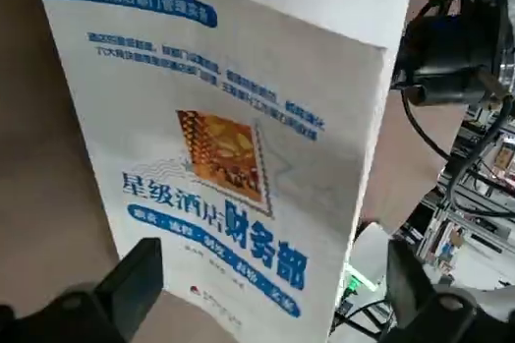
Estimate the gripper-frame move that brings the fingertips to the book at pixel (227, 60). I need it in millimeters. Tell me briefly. You'd move 19 millimetres to the left, 74 millimetres up and 3 millimetres forward.
